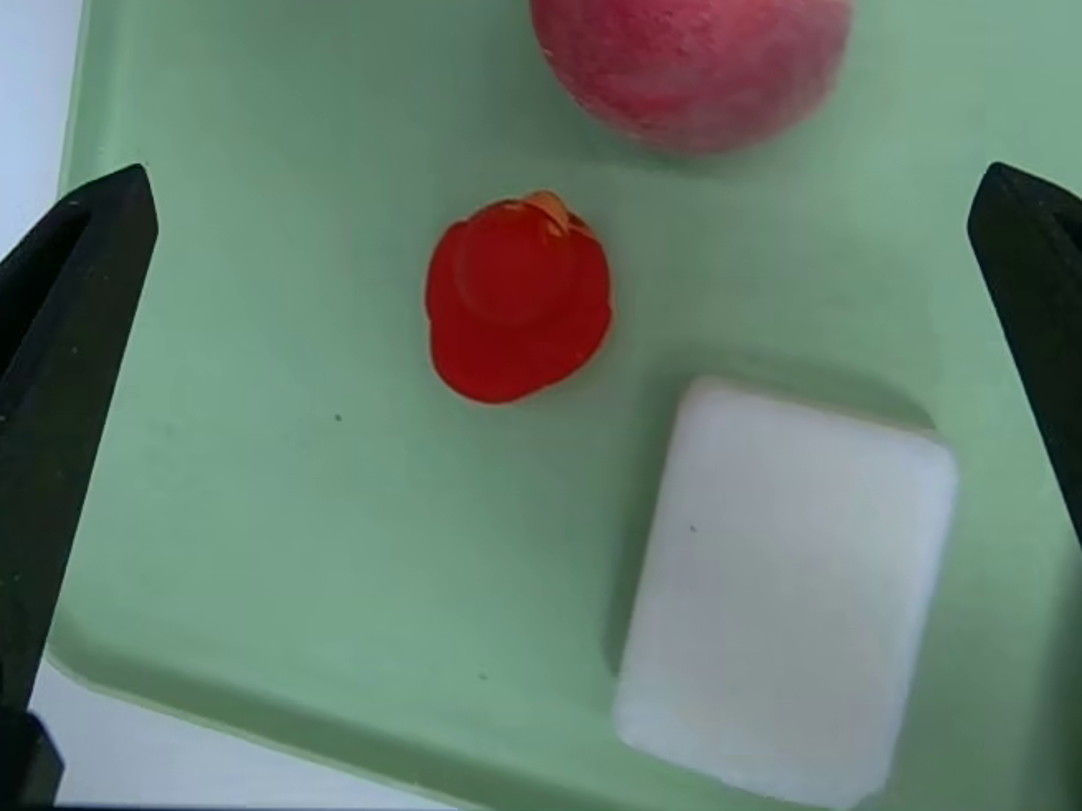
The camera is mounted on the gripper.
Looking at the picture, what's the actual width of the red duck?
(A) 5 centimeters
(B) 3 centimeters

A

Tell me the distance between the white block at (787, 585) and the red duck at (521, 296).
(A) 8 centimeters
(B) 6 centimeters
(C) 13 centimeters

A

Estimate the camera's range to the white block.
(A) 23 centimeters
(B) 47 centimeters

A

Distance of the red duck from the lens?
(A) 15 centimeters
(B) 38 centimeters
(C) 24 centimeters

C

